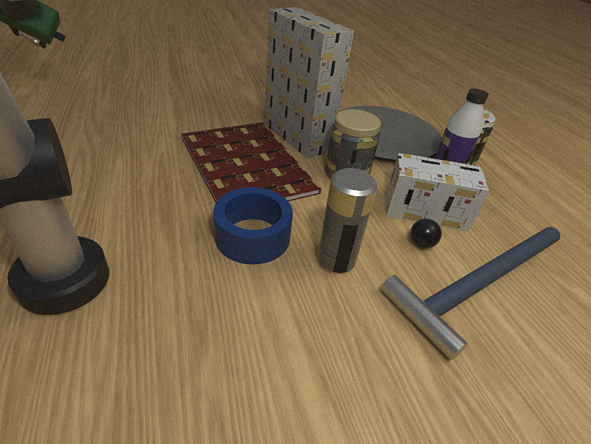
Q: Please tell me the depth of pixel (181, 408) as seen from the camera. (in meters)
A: 0.36
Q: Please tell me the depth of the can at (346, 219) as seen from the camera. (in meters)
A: 0.44
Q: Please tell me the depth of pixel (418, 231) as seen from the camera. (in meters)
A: 0.53
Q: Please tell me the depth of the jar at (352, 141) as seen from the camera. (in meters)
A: 0.60
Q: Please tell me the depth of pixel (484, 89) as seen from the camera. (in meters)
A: 1.08
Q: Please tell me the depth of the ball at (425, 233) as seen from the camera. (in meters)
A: 0.52
